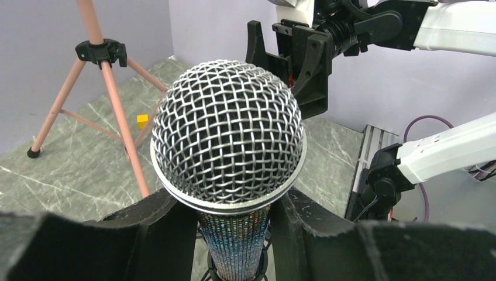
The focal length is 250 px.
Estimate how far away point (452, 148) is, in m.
0.377
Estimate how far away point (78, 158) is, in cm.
55.2
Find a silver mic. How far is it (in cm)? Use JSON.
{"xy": [228, 144], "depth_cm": 7.6}
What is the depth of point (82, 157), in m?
0.557
